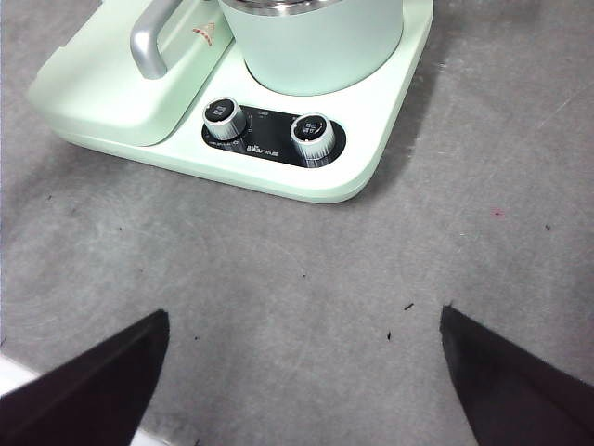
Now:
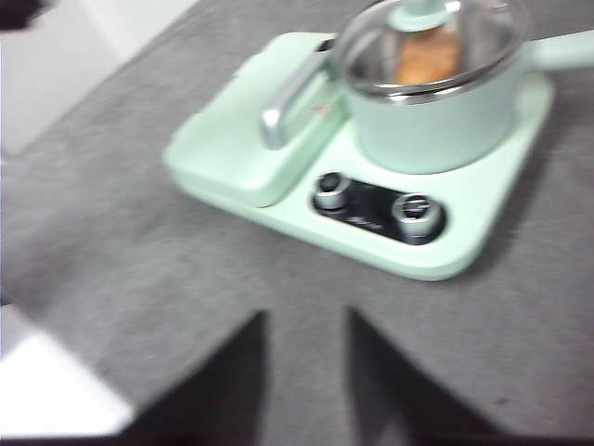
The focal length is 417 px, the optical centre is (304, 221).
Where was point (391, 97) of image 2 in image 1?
[272, 6]
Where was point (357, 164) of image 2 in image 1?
[248, 90]
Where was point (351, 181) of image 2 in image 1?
[242, 108]
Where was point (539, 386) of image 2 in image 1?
[437, 287]
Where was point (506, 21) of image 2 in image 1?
out of view
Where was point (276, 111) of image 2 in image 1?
[145, 33]
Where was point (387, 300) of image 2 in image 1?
[294, 228]
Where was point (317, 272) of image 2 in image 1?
[222, 209]
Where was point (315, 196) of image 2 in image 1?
[206, 127]
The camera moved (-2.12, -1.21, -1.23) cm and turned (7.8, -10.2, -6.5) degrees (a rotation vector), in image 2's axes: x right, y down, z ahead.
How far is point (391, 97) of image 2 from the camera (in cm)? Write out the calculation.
Same point in image 1: (272, 6)
Lens distortion: small
Corrected for the turn = (272, 6) rotated by (-7.8, 10.2, 6.5) degrees = (366, 74)
Shift in x = 366 - 391 = -25 px
Pixels from centre = 366 - 304 = 62 px
Depth = (focal length * move right - pixels from centre * move ahead) / shift = (417 * (-2.12) - 62 * (-1.23)) / (-25) = (-884.04 - (-76.26)) / (-25) = -807.78 / (-25) = 32.3 cm
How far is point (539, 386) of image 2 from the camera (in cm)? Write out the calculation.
Same point in image 1: (437, 287)
Lens distortion: small
Corrected for the turn = (437, 287) rotated by (-7.8, 10.2, 6.5) degrees = (518, 376)
Shift in x = 518 - 539 = -21 px
Pixels from centre = 518 - 304 = 214 px
Depth = (focal length * move right - pixels from centre * move ahead) / shift = (417 * (-2.12) - 214 * (-1.23)) / (-21) = (-884.04 - (-263.22)) / (-21) = -620.82 / (-21) = 29.6 cm
